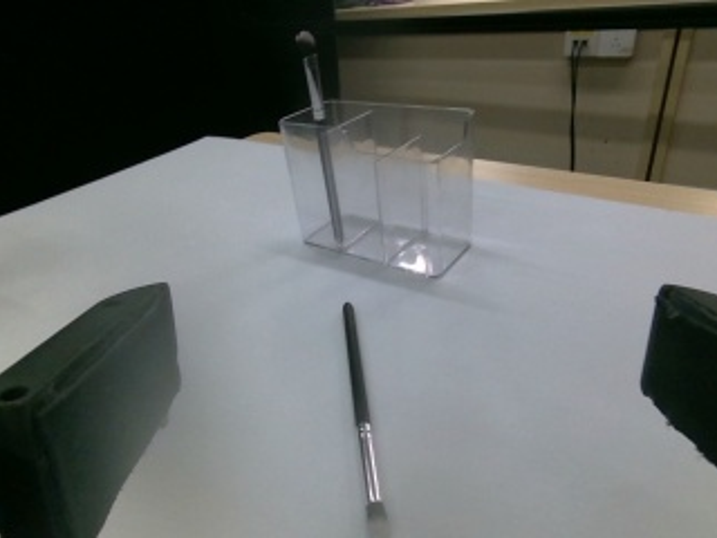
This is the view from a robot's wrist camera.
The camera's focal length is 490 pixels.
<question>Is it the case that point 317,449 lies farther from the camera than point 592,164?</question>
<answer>no</answer>
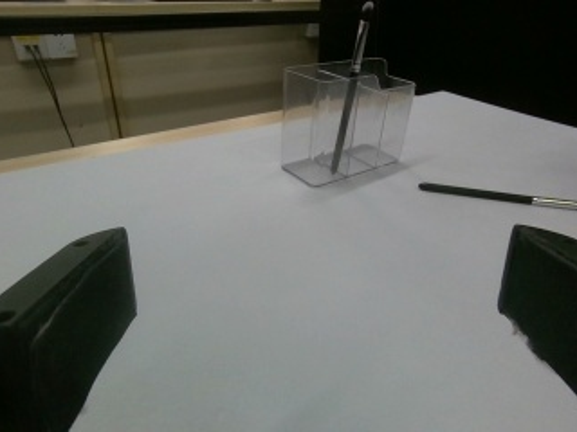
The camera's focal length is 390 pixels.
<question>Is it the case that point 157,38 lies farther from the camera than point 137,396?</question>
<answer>yes</answer>
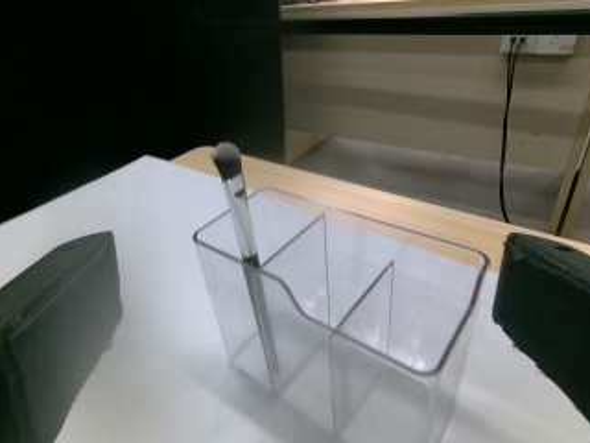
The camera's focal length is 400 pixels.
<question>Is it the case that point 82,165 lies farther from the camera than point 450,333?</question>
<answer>yes</answer>
